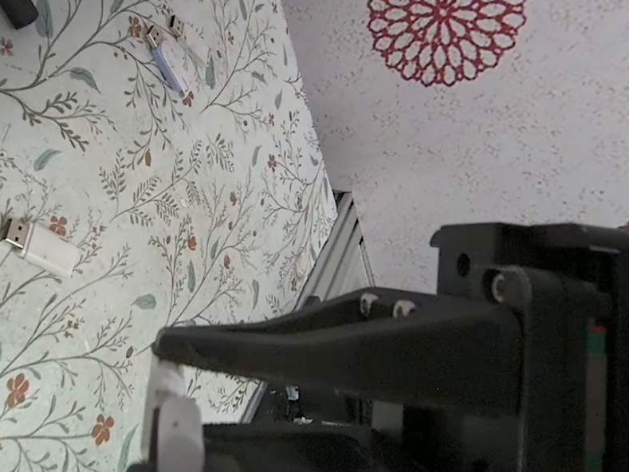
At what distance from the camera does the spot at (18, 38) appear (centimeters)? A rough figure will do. 26 centimeters
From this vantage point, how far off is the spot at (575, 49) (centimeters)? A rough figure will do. 67 centimeters
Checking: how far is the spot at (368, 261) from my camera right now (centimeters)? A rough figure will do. 88 centimeters
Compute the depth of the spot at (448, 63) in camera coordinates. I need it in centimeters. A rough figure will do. 71 centimeters
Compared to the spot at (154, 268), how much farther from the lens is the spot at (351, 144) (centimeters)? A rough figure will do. 44 centimeters
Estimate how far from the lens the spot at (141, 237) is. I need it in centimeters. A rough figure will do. 36 centimeters
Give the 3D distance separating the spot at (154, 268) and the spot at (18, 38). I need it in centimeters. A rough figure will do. 17 centimeters
